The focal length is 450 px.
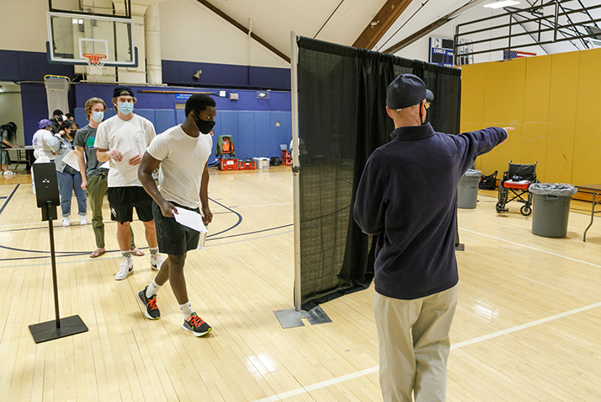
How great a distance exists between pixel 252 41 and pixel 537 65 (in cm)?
1099

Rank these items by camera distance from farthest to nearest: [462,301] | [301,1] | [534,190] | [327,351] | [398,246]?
[301,1], [534,190], [462,301], [327,351], [398,246]

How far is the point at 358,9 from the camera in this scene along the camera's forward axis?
47.1 feet

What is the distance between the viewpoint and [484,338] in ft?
11.3

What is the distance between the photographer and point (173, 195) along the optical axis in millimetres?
3316

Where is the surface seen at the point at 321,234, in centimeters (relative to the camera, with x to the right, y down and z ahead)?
(19, 30, 409)

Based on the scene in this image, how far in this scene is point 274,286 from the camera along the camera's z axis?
4.63 metres

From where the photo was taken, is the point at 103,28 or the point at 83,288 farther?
the point at 103,28

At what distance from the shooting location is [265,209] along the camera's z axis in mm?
8812

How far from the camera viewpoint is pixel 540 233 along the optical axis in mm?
6691

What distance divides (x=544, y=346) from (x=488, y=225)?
14.2 feet

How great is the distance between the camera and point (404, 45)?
16719 millimetres

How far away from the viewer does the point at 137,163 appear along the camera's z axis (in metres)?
4.34

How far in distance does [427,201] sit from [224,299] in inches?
111

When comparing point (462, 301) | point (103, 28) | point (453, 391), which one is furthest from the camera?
point (103, 28)

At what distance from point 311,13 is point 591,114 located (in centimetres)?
905

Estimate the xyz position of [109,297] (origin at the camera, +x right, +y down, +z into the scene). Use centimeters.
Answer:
(-180, 91, 428)

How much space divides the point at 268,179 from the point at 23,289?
30.7 ft

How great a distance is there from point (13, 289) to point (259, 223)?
3791mm

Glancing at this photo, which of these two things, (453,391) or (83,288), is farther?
(83,288)

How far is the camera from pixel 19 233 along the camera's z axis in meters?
6.76

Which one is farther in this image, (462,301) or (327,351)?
(462,301)

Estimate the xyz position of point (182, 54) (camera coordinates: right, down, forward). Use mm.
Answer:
(-4382, -5426, 16781)
